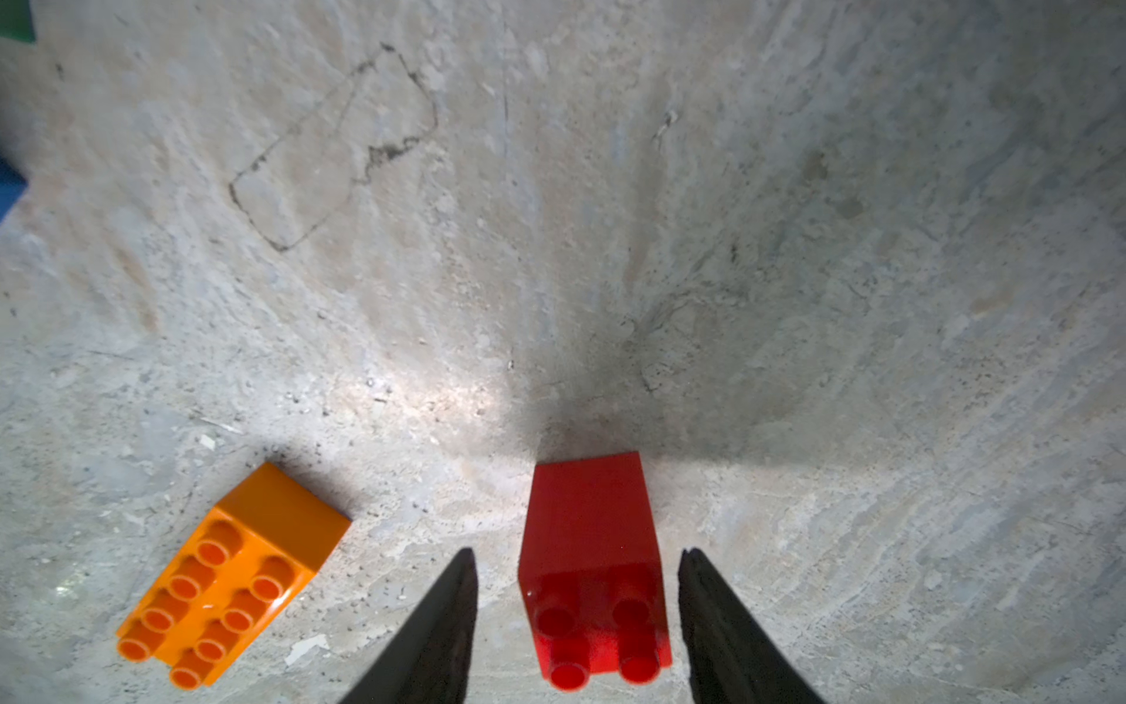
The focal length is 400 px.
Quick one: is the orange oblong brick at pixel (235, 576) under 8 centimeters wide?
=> yep
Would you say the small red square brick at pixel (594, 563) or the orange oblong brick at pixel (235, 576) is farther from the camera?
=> Ranking the small red square brick at pixel (594, 563) and the orange oblong brick at pixel (235, 576) by depth, the farther comes out as the orange oblong brick.
